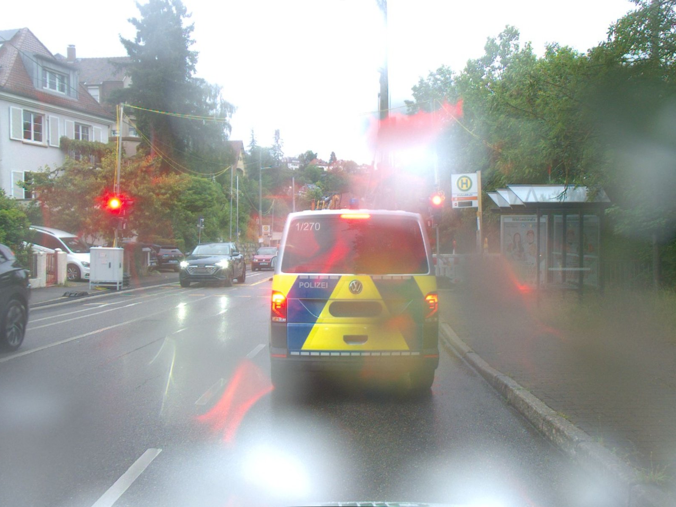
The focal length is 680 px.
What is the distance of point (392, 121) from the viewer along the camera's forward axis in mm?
57843

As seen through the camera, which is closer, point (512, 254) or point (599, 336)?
point (599, 336)

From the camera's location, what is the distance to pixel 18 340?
1020 centimetres

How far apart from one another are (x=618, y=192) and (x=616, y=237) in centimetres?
147

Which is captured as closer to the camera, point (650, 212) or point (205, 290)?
point (650, 212)

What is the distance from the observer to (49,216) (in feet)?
110

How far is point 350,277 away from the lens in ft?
22.9

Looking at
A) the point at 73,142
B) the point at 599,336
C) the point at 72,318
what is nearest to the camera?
the point at 599,336

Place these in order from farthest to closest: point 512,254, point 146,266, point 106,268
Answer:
1. point 146,266
2. point 106,268
3. point 512,254

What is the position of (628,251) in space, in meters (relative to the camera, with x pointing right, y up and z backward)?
(9.31, 0.06, -21.89)

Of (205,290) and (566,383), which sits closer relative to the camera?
(566,383)

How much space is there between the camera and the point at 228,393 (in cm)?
720

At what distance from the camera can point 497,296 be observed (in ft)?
62.5

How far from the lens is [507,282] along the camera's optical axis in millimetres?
19129

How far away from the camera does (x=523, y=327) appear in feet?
41.1

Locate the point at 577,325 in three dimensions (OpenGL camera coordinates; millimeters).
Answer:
(4289, -1232, -12197)

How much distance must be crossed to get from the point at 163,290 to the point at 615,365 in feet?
58.4

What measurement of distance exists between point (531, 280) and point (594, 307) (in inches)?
242

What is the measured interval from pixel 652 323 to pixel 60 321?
11.3 metres

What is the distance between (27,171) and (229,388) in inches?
1247

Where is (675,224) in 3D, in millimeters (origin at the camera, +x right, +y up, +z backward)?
(9004, 723, -18188)

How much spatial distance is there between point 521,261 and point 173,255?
2217cm

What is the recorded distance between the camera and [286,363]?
6.99 meters
